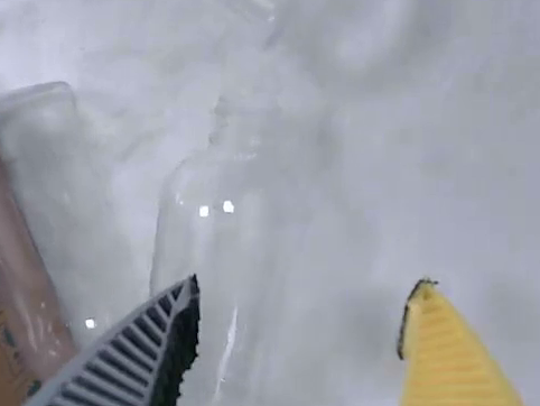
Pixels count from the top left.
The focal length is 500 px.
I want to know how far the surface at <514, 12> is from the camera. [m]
The depth is 0.147 m.

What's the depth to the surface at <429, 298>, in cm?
The surface at <429, 298> sits about 11.8 cm away.

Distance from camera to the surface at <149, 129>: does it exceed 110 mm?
yes

